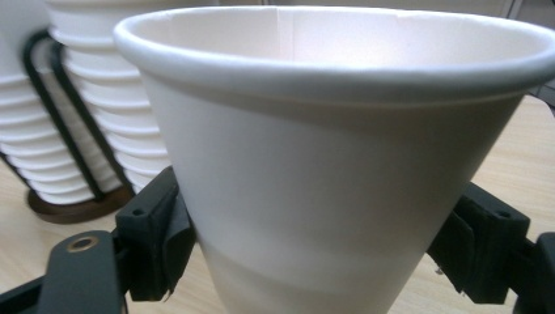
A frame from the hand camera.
**Question:** If you measured straight from the point at 512,270 to the cup located at 340,177 with a ruler, what would you get? I need it in m. Round it. Tell me briefly.
**Answer:** Roughly 0.06 meters.

**Question:** Camera-wise, the cup located at 340,177 or the point at 156,291, which is closer? Tell me briefly.
**Answer:** The cup located at 340,177, by the look of it.

**Question:** Quick one: the point at 537,109 nearer the lens than the point at 32,22? Return a boolean.
**Answer:** False

